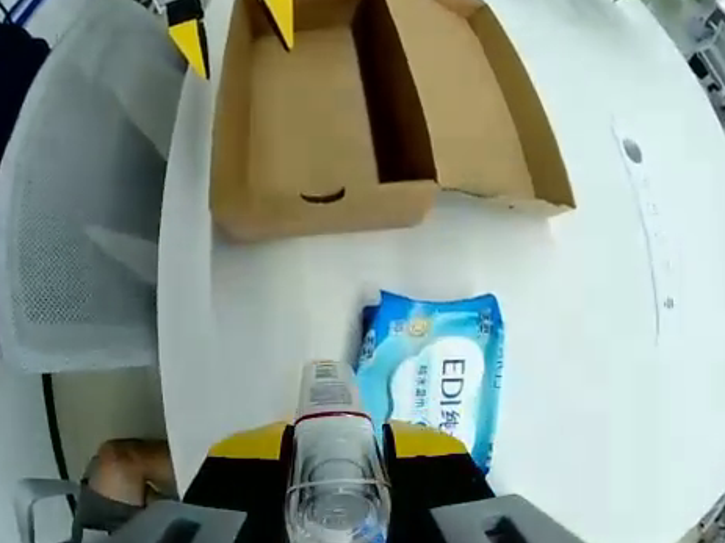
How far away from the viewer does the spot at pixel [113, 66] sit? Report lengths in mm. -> 251 millimetres
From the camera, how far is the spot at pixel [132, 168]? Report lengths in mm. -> 298 millimetres
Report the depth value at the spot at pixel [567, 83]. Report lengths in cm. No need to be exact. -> 34 centimetres
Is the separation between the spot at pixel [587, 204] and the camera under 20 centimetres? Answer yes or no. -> no
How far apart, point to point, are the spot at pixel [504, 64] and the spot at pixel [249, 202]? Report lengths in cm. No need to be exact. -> 33 centimetres
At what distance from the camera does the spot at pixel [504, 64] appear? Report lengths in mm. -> 305 millimetres
